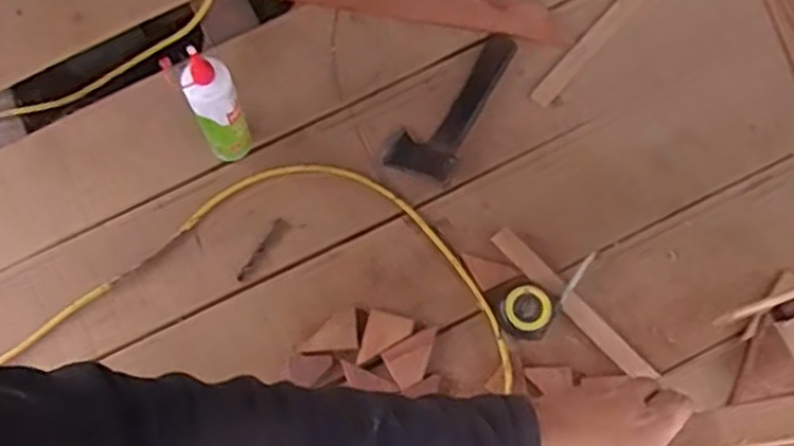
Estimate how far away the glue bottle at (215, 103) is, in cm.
107.1
